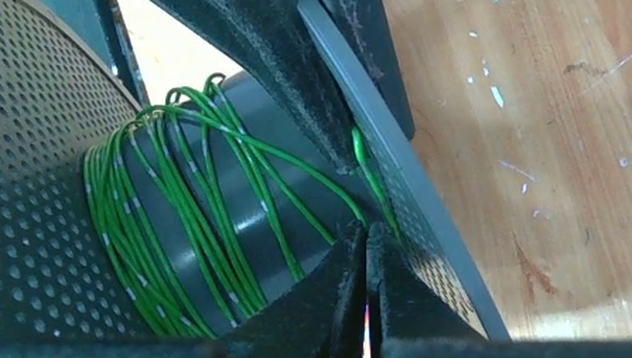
distance from camera to the point at [410, 304], in centimetres? Close to 9.4 centimetres.
Give me the range from the camera to the point at [53, 221]. Answer in centimetres. The depth is 13.6 centimetres.
How far into the scene is the point at [508, 109], counting from the camera, in centimetres? That's 23.3 centimetres.
Say the depth of the point at [222, 208]. Answer in centimetres. 15.1 centimetres.
Guess how far the point at [550, 242] is from the lens. Answer in centimetres. About 23.4 centimetres from the camera.
How far into the scene is the point at [444, 337], counting from the camera, in centimetres? Maybe 7.9 centimetres.
What's the depth to the point at [17, 297], in centimetres? 11.7 centimetres from the camera.
